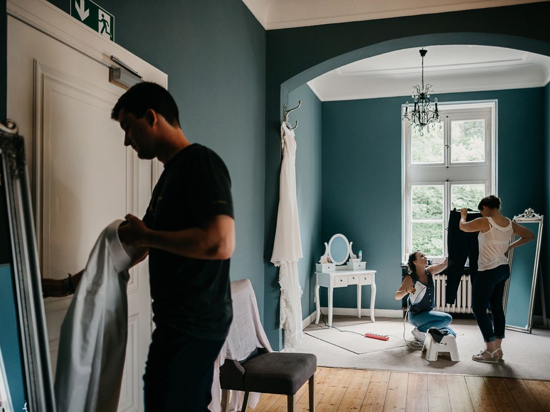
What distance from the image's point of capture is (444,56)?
6040mm

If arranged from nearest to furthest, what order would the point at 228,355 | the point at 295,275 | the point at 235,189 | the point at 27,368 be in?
the point at 27,368 → the point at 228,355 → the point at 235,189 → the point at 295,275

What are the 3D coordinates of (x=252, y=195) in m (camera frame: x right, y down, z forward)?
(-0.18, -0.09, 4.11)

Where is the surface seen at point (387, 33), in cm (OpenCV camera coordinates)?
(93, -142, 419)

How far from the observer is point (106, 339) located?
1575 millimetres

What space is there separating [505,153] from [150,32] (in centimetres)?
543

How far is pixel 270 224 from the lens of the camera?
4410 millimetres

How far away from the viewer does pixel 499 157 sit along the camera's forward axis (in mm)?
6613

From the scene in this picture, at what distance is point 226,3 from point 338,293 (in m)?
4.49

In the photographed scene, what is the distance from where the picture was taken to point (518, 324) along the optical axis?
239 inches

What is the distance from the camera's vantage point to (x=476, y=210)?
6.82 meters

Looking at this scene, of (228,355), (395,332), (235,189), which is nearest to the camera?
(228,355)

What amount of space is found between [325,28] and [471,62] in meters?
2.76

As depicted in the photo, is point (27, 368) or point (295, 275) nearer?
point (27, 368)

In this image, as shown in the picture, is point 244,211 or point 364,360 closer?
point 244,211

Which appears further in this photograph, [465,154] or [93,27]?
[465,154]

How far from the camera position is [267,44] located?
4.53 m

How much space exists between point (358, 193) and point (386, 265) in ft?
3.47

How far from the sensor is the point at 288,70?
445cm

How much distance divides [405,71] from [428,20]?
254 cm

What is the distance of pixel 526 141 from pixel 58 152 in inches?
244

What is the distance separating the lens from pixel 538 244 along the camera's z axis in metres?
6.06

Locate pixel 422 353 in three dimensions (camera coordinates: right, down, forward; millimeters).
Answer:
(1436, 1434, 4949)
